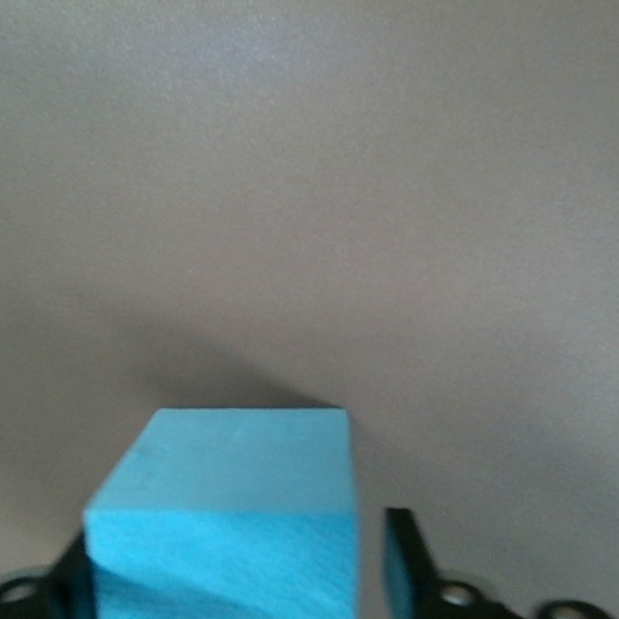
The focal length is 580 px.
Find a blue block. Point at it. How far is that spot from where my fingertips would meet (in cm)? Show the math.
Where the fingertips would meet: at (260, 531), depth ≈ 16.4 cm
Blue block: at (223, 521), depth ≈ 11.9 cm
Ahead = object depth - fingertip depth = 11.9 - 16.4 = -4.5 cm
Right of the fingertips ≈ -0.5 cm
Down from the fingertips ≈ -1.8 cm
Total distance = √(ahead² + right² + down²) = √((-4.5)² + (-0.5)² + (-1.8)²) = 4.9 cm
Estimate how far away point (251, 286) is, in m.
0.17
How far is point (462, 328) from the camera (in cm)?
17.3
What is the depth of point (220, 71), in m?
0.16
